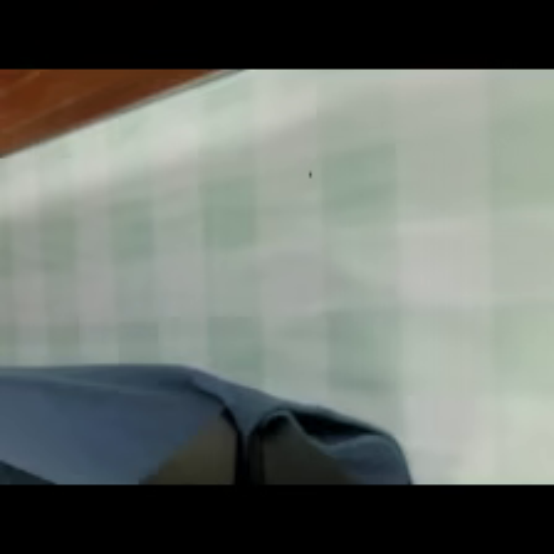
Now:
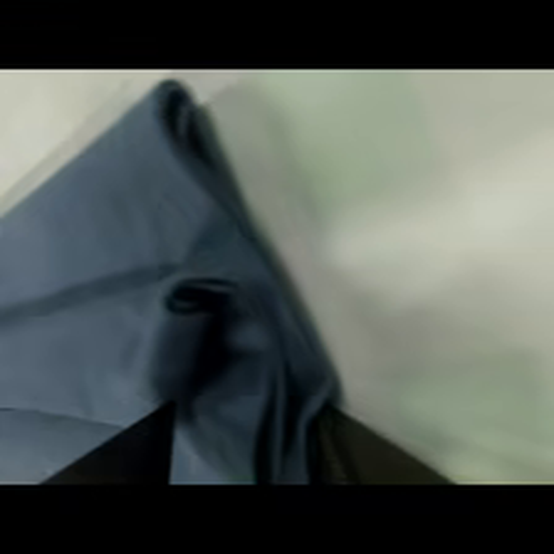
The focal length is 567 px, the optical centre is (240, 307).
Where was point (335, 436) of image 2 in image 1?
on the gripper
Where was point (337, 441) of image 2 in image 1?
on the gripper
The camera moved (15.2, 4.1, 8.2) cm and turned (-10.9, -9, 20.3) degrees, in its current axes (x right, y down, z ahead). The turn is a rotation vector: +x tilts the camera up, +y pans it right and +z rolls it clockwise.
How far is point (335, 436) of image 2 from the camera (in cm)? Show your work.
Same point in image 1: it moves with the camera, so can't triangulate
Estimated depth ~ 16.7 cm
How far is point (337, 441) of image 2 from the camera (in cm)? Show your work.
Same point in image 1: it moves with the camera, so can't triangulate
Estimated depth ~ 16.5 cm
